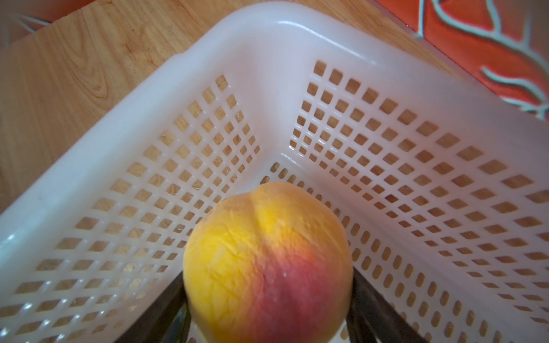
### Ignoring left-right and up-down, how far ahead of the fingers along the tool axis is the white basket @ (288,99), in mm? A rough figure will do.
The approach depth from the fingertips to the white basket is about 80 mm.

### Need to know: does aligning with the white basket require a leftward move of the jaws?
No

### quick one: wrist camera frame, up or down for the fingers to point at the white basket
In the gripper's camera frame, the direction toward the white basket is up.

